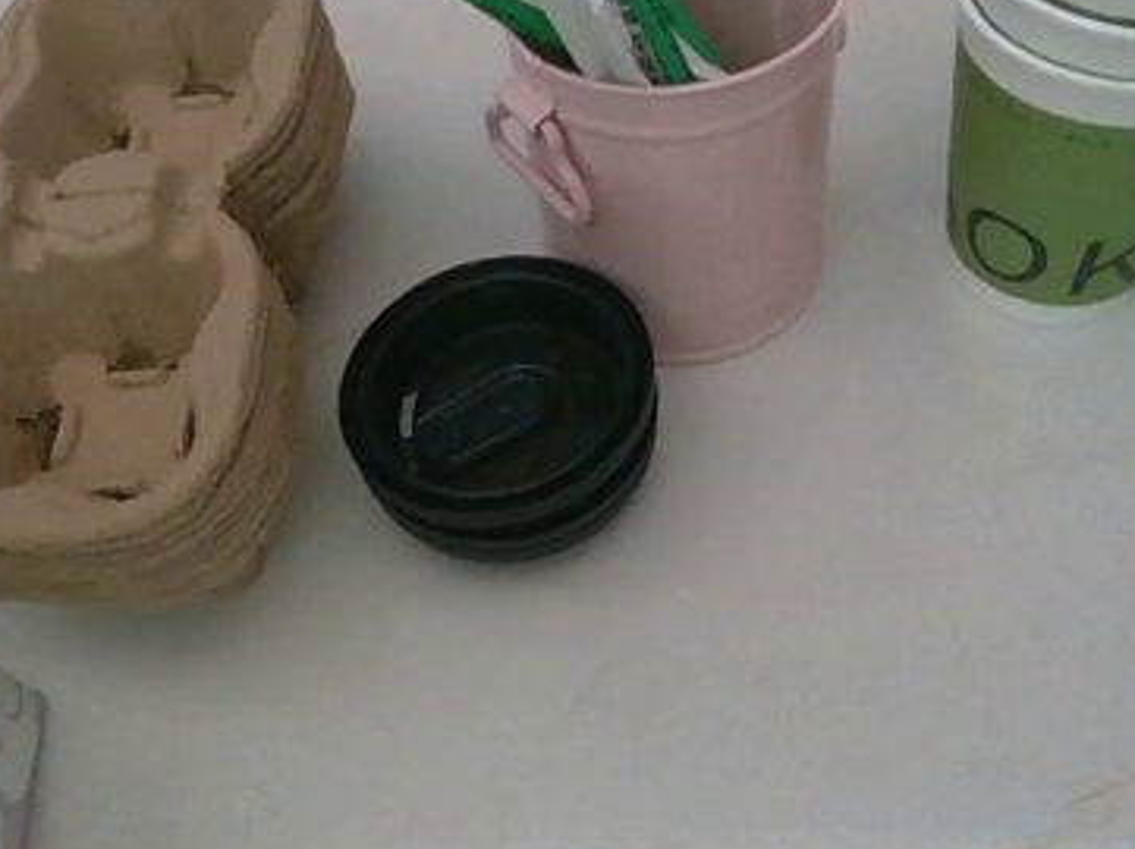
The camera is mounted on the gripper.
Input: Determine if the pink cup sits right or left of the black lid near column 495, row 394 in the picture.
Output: right
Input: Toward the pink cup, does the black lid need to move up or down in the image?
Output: up
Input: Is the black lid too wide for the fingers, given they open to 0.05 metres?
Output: Yep
